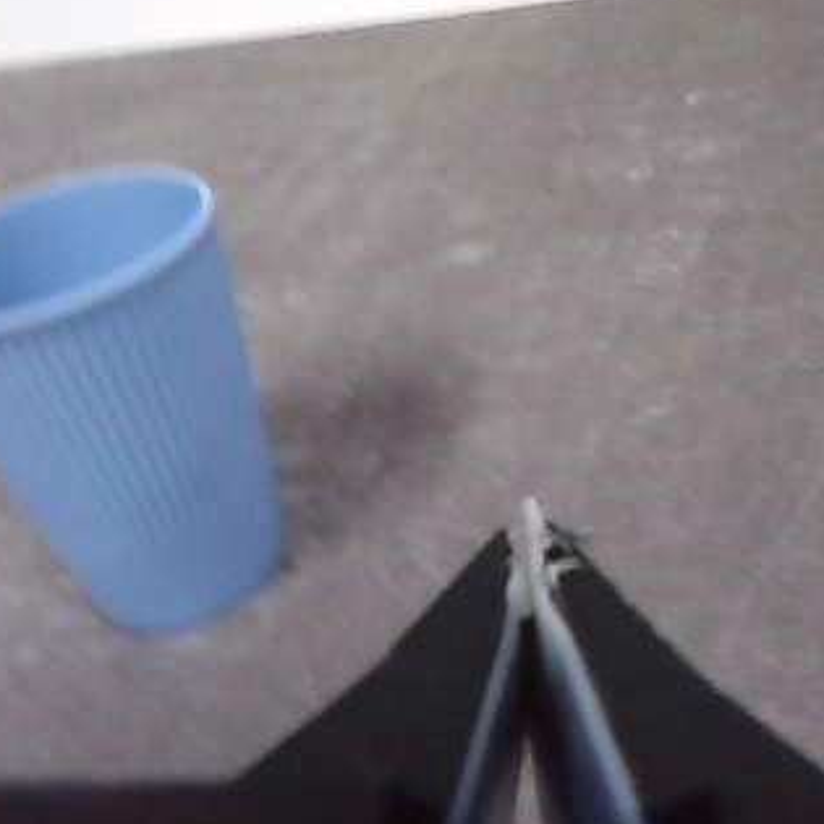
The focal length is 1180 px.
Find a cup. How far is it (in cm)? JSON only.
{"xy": [71, 323], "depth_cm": 26.7}
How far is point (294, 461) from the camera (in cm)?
38.6
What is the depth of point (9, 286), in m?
0.33
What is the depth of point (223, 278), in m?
0.30
